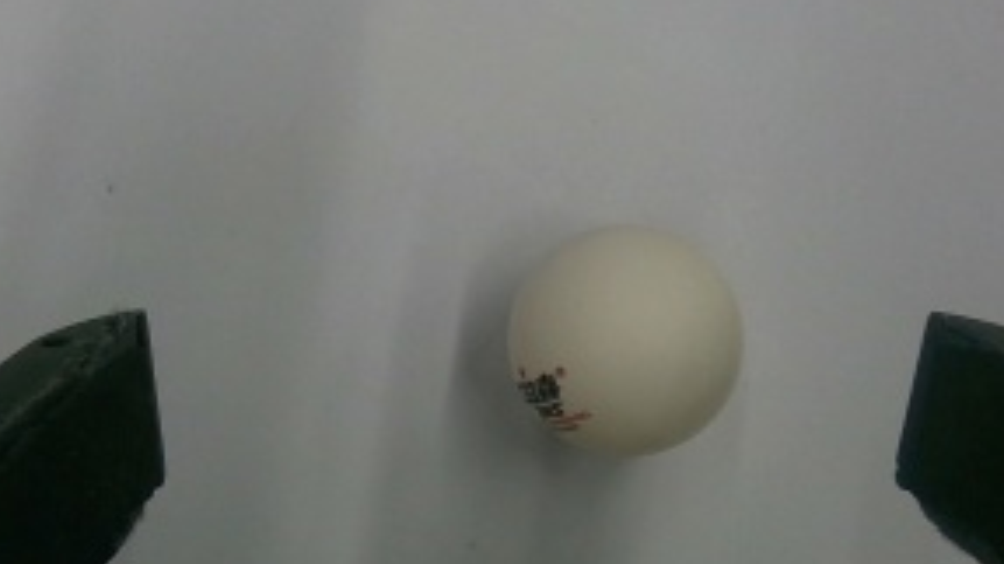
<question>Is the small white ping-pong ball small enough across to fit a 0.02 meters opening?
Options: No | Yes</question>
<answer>No</answer>
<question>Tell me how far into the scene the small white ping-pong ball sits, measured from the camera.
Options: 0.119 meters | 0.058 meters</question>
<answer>0.119 meters</answer>
